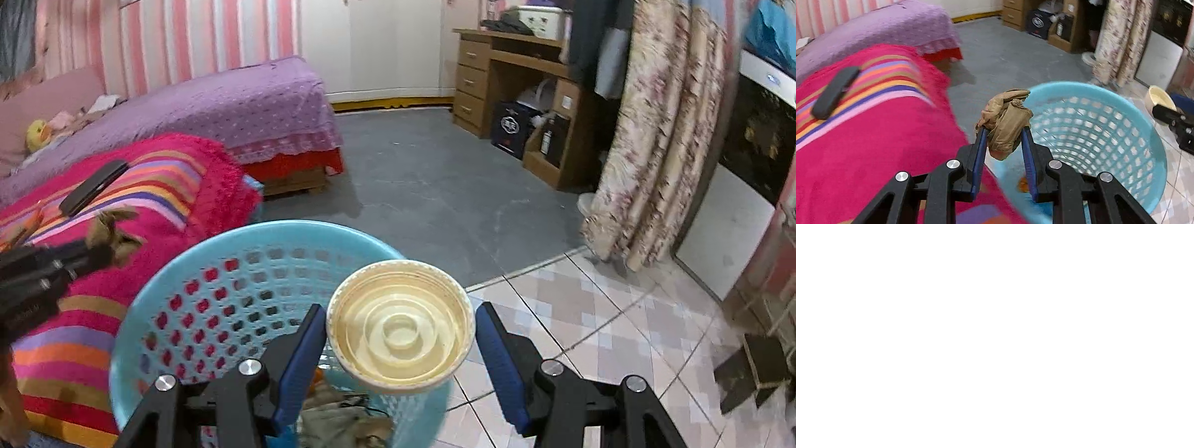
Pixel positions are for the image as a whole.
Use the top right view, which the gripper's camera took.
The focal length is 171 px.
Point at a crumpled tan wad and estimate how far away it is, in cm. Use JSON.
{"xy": [1007, 118], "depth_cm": 11.7}
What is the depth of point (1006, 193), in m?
0.137
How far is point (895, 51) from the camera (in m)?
0.364
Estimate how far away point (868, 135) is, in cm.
16.6
